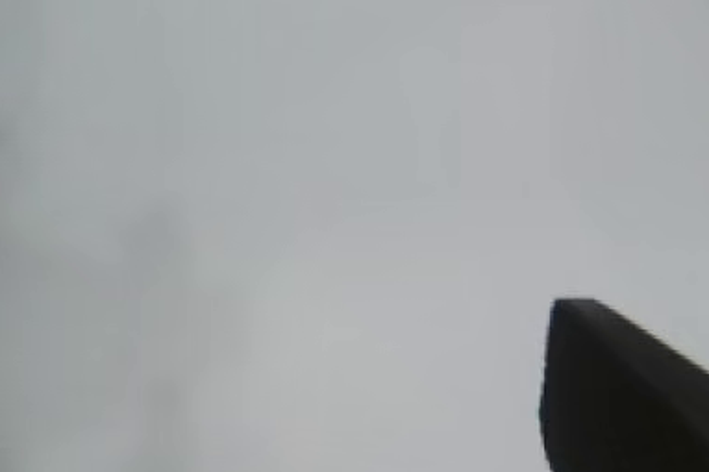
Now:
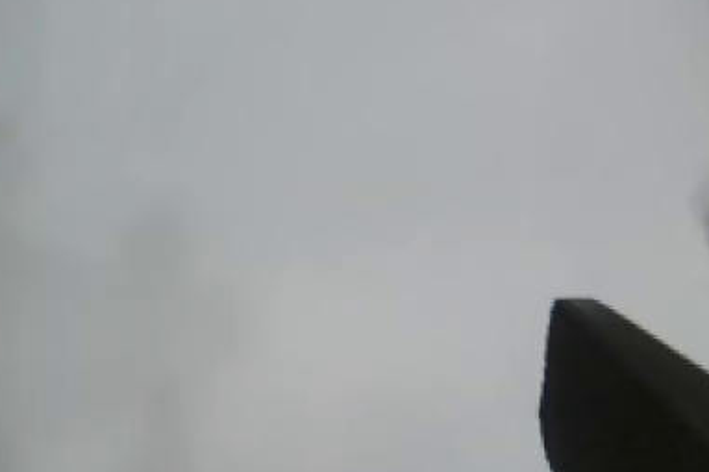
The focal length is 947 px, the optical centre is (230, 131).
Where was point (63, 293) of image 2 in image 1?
[63, 293]
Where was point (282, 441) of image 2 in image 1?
[281, 441]
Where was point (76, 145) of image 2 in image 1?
[76, 145]
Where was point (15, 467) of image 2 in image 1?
[14, 467]
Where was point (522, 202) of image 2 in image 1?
[522, 203]
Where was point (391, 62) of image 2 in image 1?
[391, 62]
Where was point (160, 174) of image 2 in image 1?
[159, 175]
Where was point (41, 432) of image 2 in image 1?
[40, 432]
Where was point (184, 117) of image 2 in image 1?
[183, 118]
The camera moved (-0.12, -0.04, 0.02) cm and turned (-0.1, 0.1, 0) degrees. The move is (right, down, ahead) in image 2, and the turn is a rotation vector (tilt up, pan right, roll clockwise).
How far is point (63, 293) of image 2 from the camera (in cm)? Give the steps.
Same point in image 1: (63, 293)
Lens distortion: small
With the camera's turn undone = (63, 293) rotated by (0.1, -0.1, 0) degrees = (61, 291)
Parallax in x = 61 - 63 = -2 px, too small to triangulate
Depth by eye ≈ 37.7 cm
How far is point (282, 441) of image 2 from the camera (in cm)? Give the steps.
Same point in image 1: (281, 441)
Lens distortion: small
With the camera's turn undone = (281, 441) rotated by (0.1, -0.1, 0) degrees = (279, 439)
Parallax in x = 279 - 282 = -3 px, too small to triangulate
Depth by eye ≈ 33.4 cm
